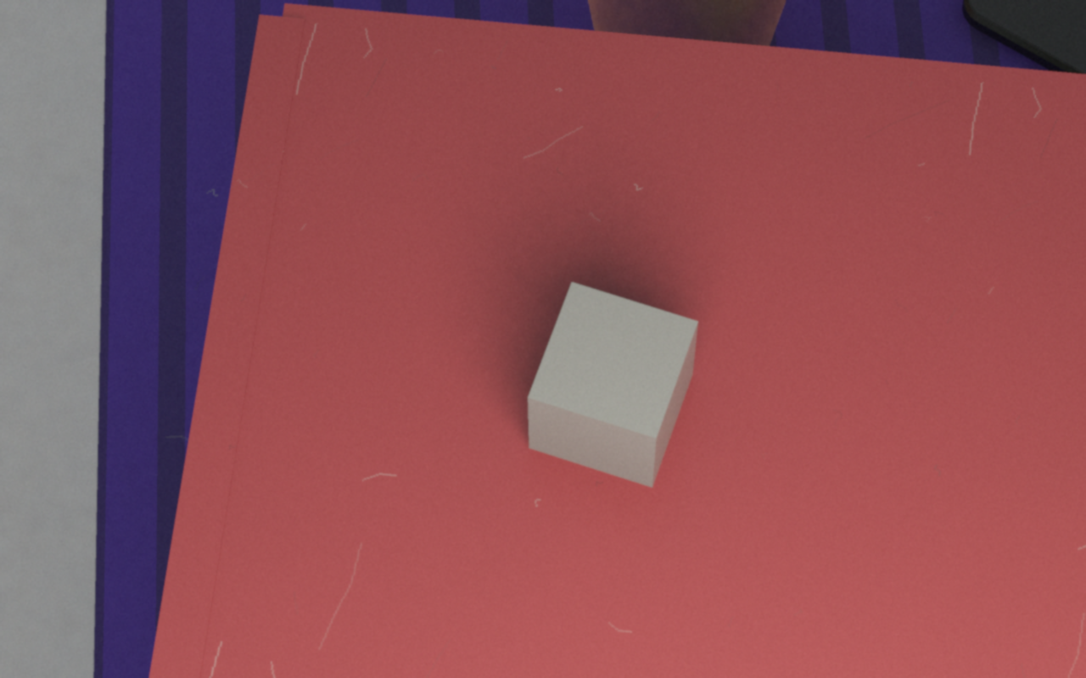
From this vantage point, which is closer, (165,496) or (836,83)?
(836,83)

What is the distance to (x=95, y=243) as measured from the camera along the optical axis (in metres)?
1.95

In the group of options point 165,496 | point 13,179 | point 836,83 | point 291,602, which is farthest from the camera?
point 13,179

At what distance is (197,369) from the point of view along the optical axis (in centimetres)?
98.4

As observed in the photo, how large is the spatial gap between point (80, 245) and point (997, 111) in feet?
4.62

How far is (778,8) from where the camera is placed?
3.184 feet

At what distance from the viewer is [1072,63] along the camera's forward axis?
1021 mm

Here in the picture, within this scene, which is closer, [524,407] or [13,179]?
[524,407]

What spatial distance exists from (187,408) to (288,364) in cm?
41.0

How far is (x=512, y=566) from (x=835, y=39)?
512mm

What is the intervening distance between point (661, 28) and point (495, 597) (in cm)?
42.8

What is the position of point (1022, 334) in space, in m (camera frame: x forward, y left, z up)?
(0.576, -0.094, 0.001)

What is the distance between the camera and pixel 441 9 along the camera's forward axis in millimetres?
1040

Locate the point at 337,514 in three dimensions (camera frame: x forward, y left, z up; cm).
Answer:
(56.1, 3.9, -3.4)

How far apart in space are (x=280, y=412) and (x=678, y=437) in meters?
0.08

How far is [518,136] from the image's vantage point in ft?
1.95

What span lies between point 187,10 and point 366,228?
1.551 ft

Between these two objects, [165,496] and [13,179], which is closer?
[165,496]

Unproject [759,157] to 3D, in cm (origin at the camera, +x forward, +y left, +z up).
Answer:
(59.2, -4.4, 3.7)

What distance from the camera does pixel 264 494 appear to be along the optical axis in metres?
0.56

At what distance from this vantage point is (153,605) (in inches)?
37.40

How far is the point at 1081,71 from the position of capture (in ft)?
3.35

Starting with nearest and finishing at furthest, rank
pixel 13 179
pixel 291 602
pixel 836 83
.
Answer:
pixel 291 602 → pixel 836 83 → pixel 13 179
